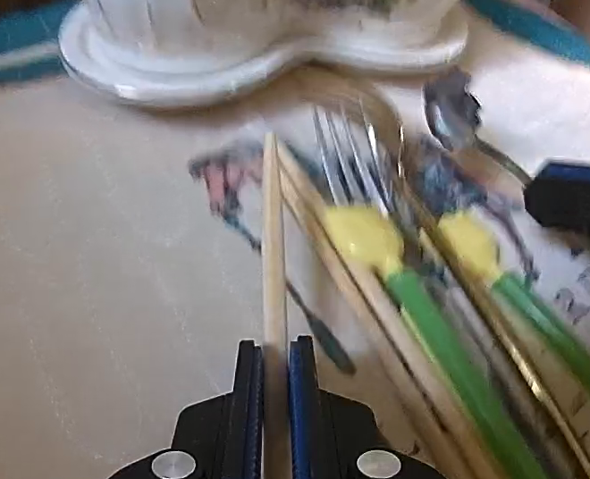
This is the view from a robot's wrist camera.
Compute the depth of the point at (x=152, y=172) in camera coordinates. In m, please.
about 0.193 m
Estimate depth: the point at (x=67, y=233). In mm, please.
about 171 mm
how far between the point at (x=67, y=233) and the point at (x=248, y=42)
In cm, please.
about 9.6 cm
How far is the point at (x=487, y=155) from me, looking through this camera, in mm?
about 220 mm
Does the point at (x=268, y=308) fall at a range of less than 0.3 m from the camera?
yep
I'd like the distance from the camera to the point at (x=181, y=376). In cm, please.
about 14.7 cm
